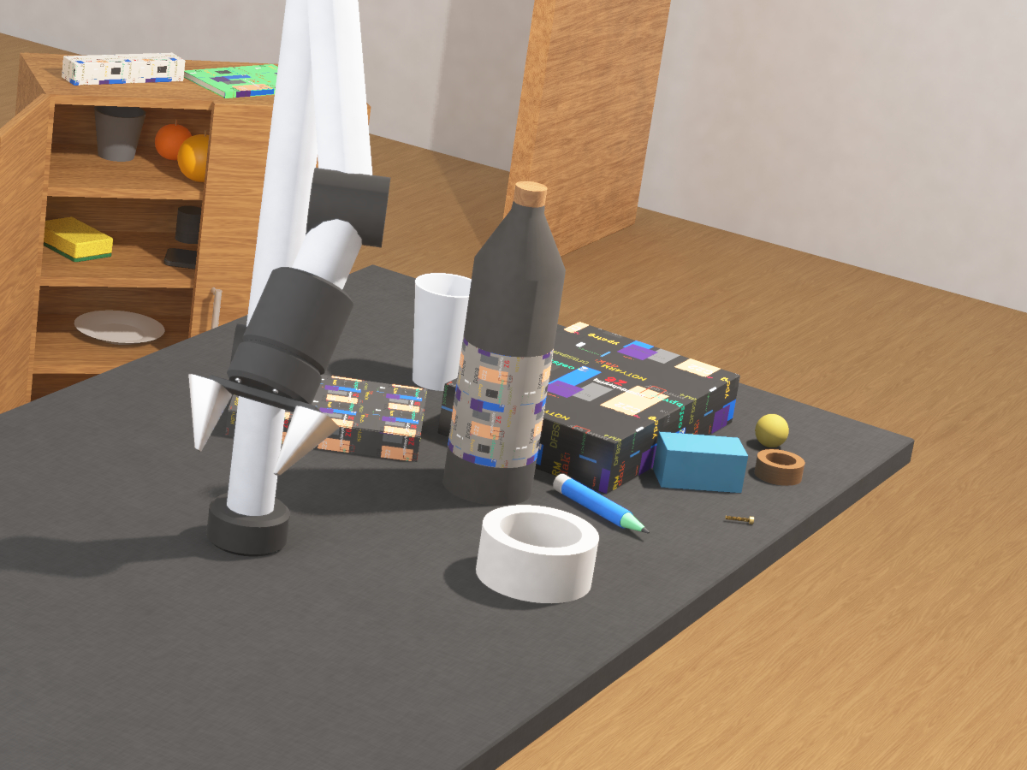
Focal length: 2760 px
The ball at [771, 430] is at a depth of nine feet.
Of the spot at pixel [24, 280] and the box at [618, 405], the one in front from the camera's view is the box at [618, 405].
Relative to the camera, the marker at [596, 503] sits at a depth of nine feet.
